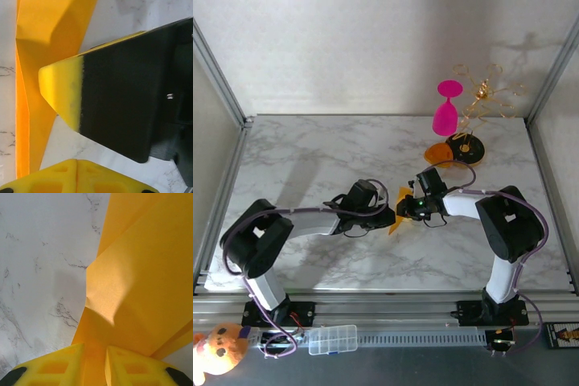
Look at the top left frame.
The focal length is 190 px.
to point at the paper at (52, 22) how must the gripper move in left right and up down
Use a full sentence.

In the wrist camera view, aligning the jaws with the paper at (52, 22) takes a move of 0.017 metres to the left and 0.061 metres up.

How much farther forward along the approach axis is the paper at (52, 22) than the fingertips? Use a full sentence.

Only counting the approach direction, the paper at (52, 22) is forward of the fingertip plane by 0.065 metres.

